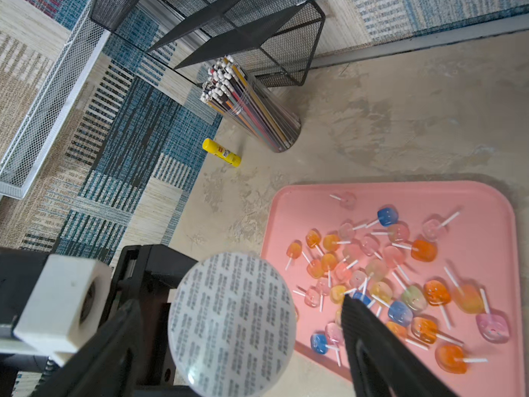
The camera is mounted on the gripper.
Question: Nearest to the fingers out of the white lid at (232, 308) and the pink tray at (478, 249)?
(1) the pink tray (2) the white lid
Answer: 2

